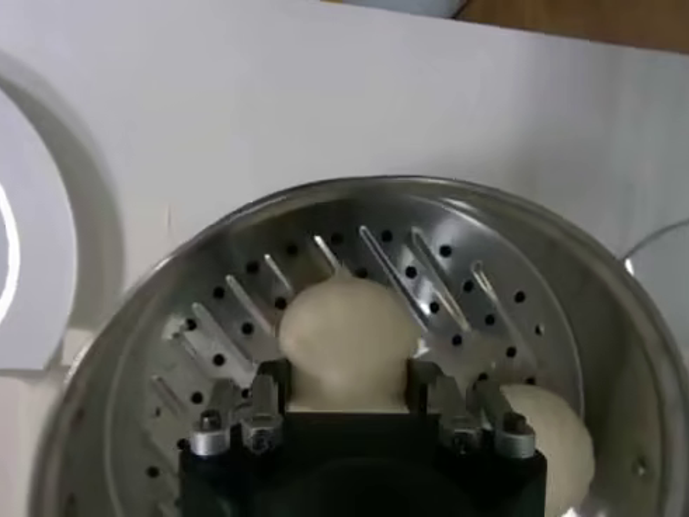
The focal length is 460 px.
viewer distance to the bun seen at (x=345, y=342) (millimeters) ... 221
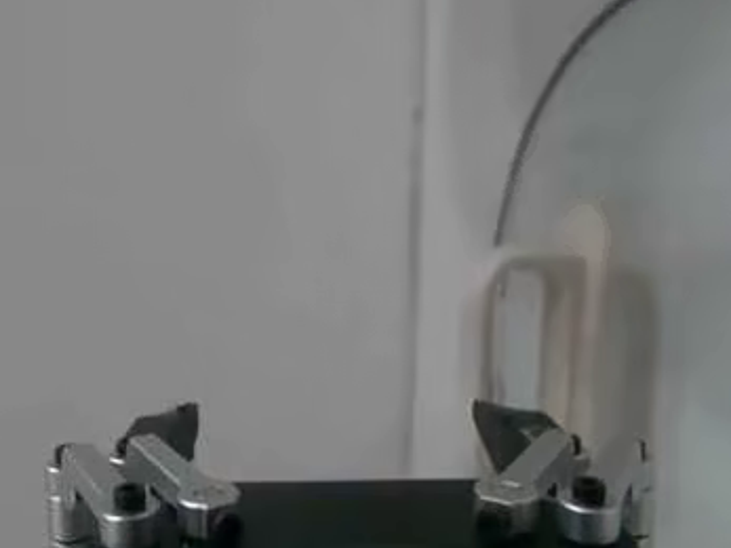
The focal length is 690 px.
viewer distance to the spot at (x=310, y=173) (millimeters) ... 563
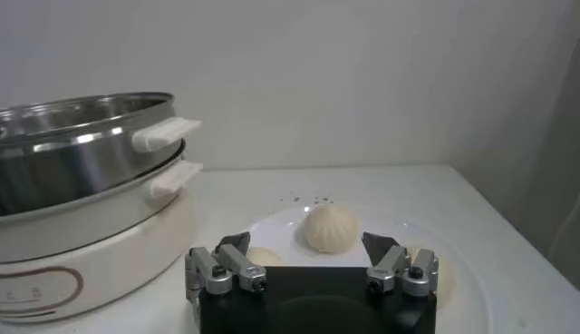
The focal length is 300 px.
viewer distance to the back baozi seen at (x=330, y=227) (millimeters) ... 401
